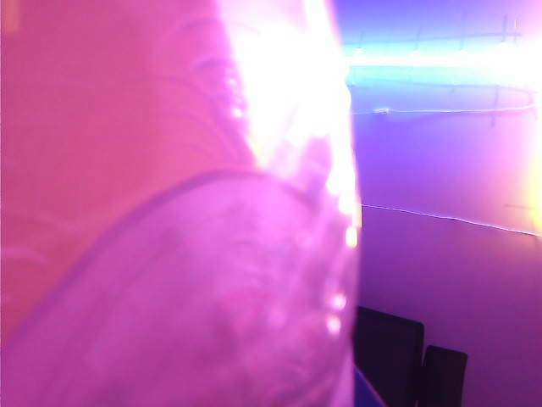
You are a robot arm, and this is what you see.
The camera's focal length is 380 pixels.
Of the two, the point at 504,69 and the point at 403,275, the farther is the point at 403,275.
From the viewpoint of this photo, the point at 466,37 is 1.50 m away.
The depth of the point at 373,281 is 1.74 m.
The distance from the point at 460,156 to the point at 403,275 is 0.55 m.
